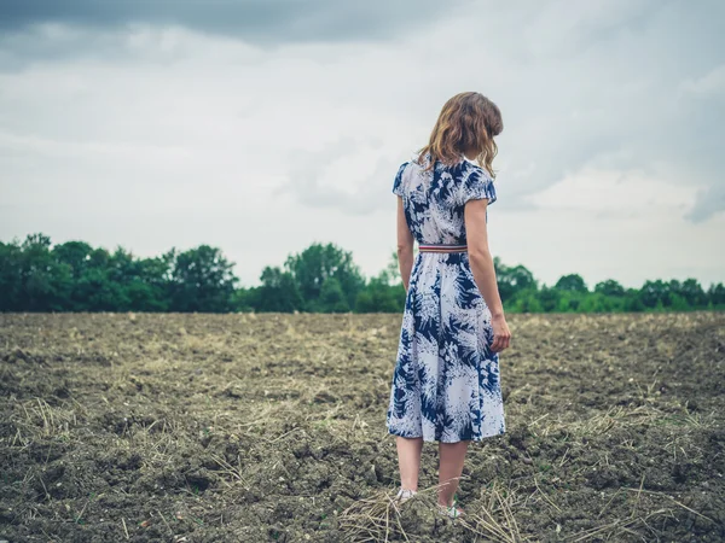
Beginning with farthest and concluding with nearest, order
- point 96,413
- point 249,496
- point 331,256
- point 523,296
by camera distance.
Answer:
point 331,256 → point 523,296 → point 96,413 → point 249,496

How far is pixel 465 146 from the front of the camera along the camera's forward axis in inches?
144

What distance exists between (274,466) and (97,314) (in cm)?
1840

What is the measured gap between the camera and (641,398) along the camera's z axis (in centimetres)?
752

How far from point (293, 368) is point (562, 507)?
5.59m

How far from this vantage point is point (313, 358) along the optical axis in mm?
10094

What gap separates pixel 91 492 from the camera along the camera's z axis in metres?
4.58

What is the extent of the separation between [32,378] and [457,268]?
631cm

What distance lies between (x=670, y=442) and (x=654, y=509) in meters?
1.46

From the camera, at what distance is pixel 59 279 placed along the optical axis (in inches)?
1248

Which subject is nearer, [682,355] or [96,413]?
[96,413]

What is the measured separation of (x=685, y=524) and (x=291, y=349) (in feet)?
26.4

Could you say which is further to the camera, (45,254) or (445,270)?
(45,254)

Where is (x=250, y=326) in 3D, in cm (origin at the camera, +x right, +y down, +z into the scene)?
(-264, 130, 1609)

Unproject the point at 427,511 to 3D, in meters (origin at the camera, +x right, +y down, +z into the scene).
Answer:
(0.35, 1.30, 3.70)

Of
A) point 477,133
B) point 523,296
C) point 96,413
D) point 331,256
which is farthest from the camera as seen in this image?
point 331,256

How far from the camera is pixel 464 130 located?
11.9 ft

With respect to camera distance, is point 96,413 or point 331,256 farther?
point 331,256

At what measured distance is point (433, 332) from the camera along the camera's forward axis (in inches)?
148

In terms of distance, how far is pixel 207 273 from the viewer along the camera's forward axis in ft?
125

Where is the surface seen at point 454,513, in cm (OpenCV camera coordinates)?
(53, 138, 387)

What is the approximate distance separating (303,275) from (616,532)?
51.9m

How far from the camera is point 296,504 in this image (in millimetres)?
4129
